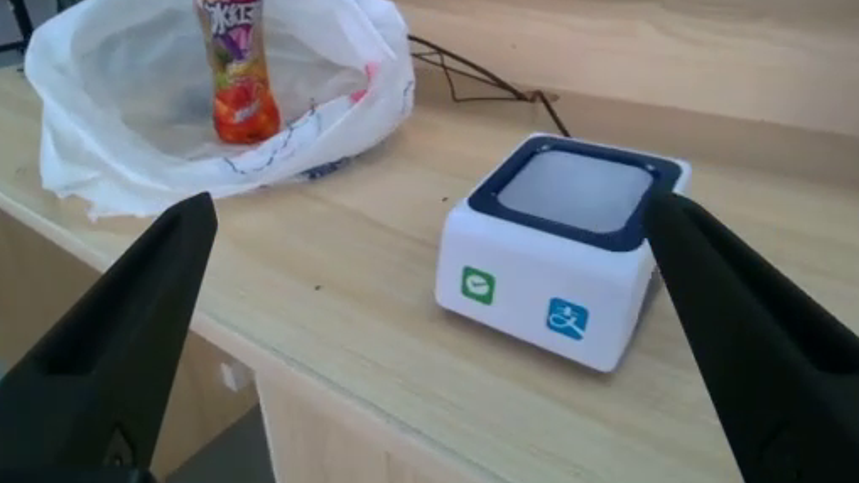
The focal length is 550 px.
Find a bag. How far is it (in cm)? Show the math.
Location: (108, 147)
Opposite edges: (42, 103), (409, 46)
Size in pixels = √((409 - 42)² + (103 - 46)²) = 371 px
Actual size ≈ 31.9 cm
Distance = focal length · actual size / size in pixels = 550 · 31.9 / 371 = 47.3 cm
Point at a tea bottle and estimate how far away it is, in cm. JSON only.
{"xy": [235, 46], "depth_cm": 50.0}
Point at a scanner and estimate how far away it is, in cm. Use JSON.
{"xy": [556, 274], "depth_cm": 26.3}
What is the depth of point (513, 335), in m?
0.288
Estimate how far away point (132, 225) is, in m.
0.404
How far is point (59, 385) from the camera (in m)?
0.071
